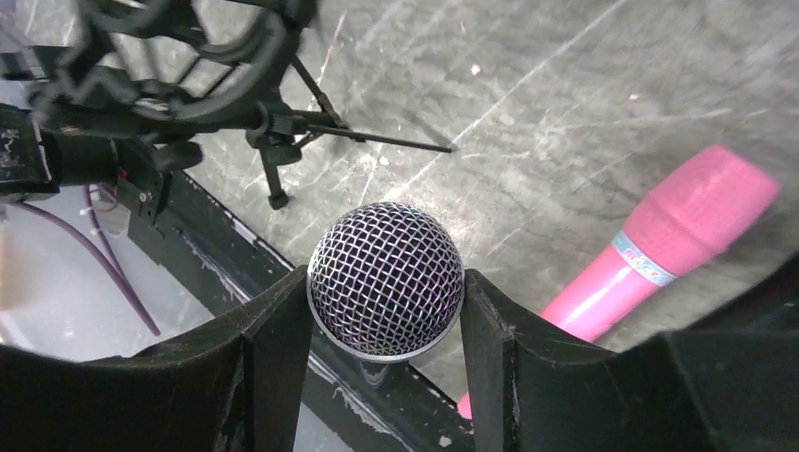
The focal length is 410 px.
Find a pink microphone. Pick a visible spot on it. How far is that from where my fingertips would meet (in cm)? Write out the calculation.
Where the fingertips would meet: at (391, 275), depth: about 14.9 cm
Pink microphone: at (700, 209), depth: about 19.2 cm
Forward = object depth - fingertip depth = 19.2 - 14.9 = 4.3 cm
Right of the fingertips: about 14.5 cm
Down from the fingertips: about -2.6 cm
Distance = sqrt(forward^2 + right^2 + down^2) = sqrt(4.3^2 + 14.5^2 + (-2.6)^2) = 15.3 cm
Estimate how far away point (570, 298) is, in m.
0.244
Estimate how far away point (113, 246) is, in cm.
51.8
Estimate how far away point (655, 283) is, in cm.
21.4
